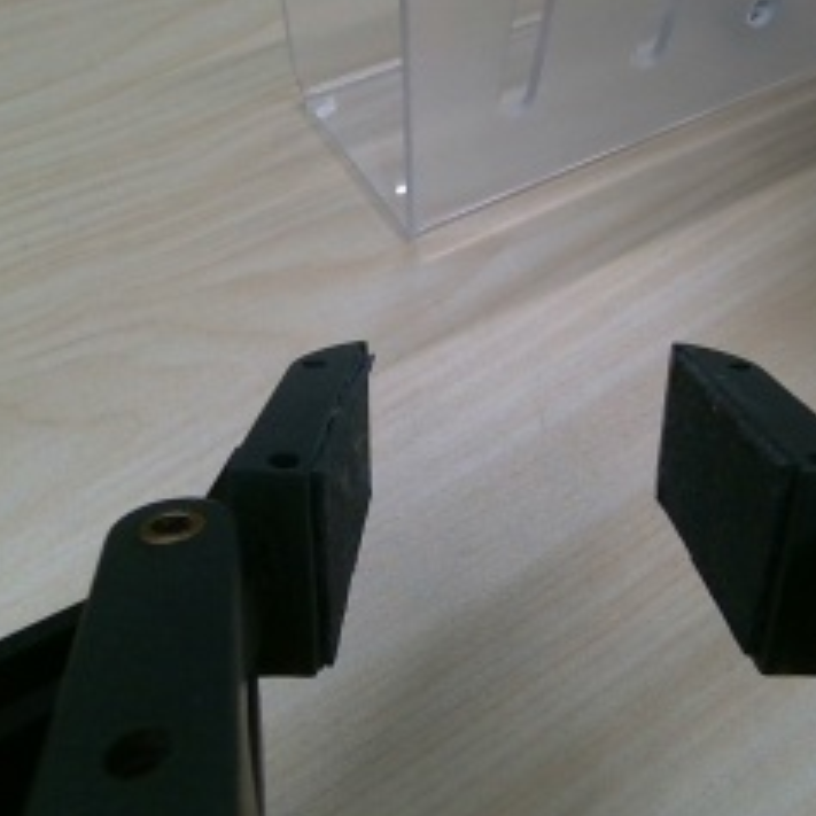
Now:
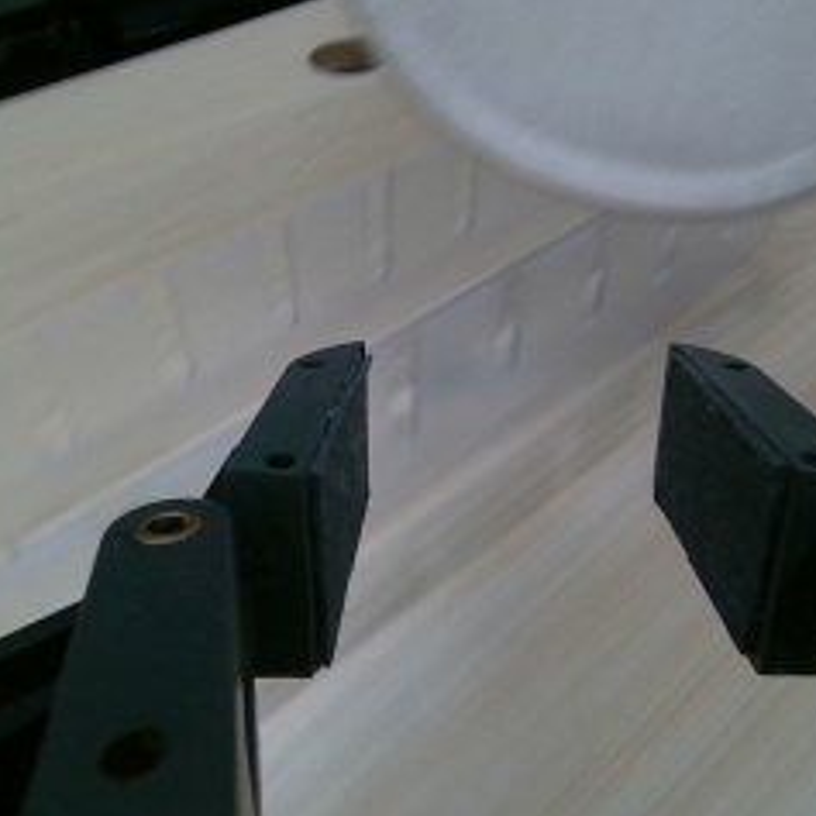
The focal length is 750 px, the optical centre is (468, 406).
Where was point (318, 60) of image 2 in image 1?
out of view
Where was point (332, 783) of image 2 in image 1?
[669, 332]
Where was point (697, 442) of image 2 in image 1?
on the gripper
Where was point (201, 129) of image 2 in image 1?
out of view
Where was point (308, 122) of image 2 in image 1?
out of view
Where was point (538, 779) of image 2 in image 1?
out of view
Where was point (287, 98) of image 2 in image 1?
out of view
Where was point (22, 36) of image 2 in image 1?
out of view
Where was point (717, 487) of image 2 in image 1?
on the gripper
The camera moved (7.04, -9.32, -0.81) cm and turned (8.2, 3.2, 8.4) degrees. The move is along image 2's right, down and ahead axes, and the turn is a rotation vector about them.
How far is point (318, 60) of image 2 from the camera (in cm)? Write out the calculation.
In image 1: out of view, so can't triangulate
Estimated depth ≈ 43.6 cm
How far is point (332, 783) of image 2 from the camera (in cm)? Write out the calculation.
In image 1: (669, 332)
Lens distortion: small
Corrected for the turn = (669, 332) rotated by (-8.2, -3.2, -8.4) degrees = (619, 415)
Disparity in y = 415 - 783 = -368 px
Pixels from centre = 415 - 406 = 9 px
Depth = (focal length · move down - pixels from centre · move ahead) / disparity = (750 · (-9.32) - 9 · (-0.81)) / (-368) = (-6990 - (-7.29)) / (-368) = -6982.71 / (-368) = 19.0 cm
